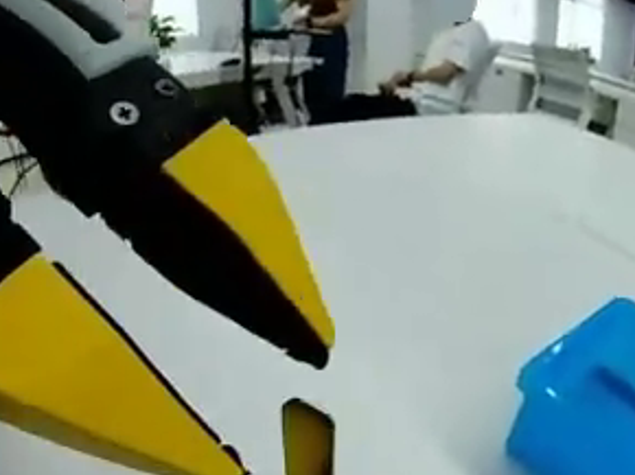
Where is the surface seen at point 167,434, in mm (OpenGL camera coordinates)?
(-22, -28, -60)

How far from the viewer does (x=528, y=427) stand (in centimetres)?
18.7

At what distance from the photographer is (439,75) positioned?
1.921 m

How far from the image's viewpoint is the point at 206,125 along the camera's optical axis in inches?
3.28

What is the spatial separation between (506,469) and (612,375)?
0.356 feet

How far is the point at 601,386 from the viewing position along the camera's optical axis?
0.787 feet

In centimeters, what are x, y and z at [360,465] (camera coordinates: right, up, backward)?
(2.1, -10.9, -20.3)

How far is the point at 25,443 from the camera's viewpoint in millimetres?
201

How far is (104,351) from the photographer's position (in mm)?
58

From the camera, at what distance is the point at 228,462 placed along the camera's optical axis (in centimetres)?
6.5

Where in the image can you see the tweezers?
[307,473]

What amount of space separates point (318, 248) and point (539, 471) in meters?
0.259

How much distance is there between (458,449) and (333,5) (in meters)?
2.307

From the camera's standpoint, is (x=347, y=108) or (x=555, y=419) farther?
(x=347, y=108)

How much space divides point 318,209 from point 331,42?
2.081 m

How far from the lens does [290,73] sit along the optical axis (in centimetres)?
213.3

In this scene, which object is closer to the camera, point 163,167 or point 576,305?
point 163,167

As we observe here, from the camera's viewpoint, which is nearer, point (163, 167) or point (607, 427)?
point (163, 167)
